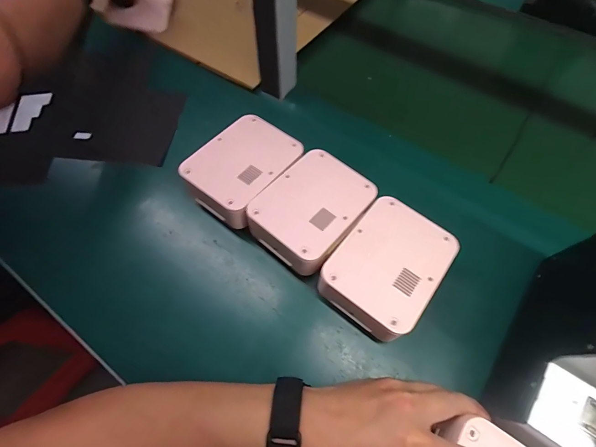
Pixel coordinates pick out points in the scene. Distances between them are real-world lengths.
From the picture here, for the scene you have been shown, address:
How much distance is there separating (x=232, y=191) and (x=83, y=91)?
43.5 cm

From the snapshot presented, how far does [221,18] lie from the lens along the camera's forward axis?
733 mm

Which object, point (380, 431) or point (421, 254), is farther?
point (421, 254)

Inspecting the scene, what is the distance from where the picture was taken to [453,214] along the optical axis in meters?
0.441

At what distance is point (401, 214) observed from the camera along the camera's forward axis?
1.150 ft

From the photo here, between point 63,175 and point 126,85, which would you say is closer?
point 63,175

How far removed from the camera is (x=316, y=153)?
1.270 ft

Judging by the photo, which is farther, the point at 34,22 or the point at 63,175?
the point at 63,175

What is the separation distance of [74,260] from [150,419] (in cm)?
48.2

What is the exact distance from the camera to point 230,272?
1.230 feet

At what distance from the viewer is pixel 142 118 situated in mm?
798

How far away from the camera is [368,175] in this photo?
1.456ft

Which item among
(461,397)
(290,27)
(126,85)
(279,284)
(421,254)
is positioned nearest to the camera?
(461,397)

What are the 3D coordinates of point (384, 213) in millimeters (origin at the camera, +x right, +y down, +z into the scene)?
(94, -11, 349)

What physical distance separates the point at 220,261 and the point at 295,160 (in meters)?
0.150

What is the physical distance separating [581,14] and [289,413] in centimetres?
77.7

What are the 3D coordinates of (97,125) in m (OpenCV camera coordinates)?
(-0.429, -0.211, 0.688)

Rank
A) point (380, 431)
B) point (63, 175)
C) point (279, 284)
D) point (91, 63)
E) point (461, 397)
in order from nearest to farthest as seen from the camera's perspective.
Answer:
point (380, 431)
point (461, 397)
point (279, 284)
point (63, 175)
point (91, 63)

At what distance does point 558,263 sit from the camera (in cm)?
31.8

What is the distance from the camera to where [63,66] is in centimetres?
48.2

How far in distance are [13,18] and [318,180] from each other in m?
0.355

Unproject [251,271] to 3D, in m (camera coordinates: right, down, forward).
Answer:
(-0.055, 0.057, 0.379)

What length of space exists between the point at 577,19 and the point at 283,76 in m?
0.542
